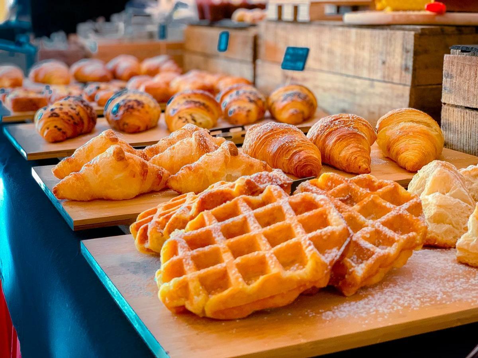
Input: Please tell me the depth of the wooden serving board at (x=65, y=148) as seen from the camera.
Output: 106.9 cm.
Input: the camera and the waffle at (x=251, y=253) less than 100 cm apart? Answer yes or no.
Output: Yes.
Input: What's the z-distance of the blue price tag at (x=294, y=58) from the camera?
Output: 129.5 cm.
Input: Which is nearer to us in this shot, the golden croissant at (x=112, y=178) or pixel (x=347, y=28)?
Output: The golden croissant at (x=112, y=178).
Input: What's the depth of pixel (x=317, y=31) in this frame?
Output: 128.7 cm.
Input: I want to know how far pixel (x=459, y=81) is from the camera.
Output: 98.6 cm.
